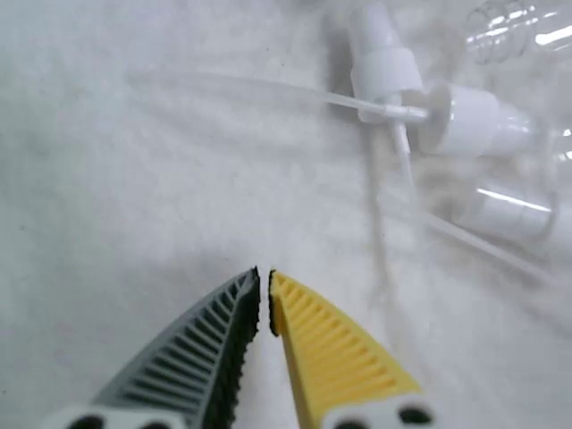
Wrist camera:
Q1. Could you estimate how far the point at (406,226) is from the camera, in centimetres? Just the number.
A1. 16.6

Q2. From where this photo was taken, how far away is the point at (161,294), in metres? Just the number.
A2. 0.154

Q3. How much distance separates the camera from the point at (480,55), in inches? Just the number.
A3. 6.6

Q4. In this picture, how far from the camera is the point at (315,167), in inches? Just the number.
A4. 6.4

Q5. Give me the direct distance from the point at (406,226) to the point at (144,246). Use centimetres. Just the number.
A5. 10.5

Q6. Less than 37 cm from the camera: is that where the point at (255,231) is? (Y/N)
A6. Y

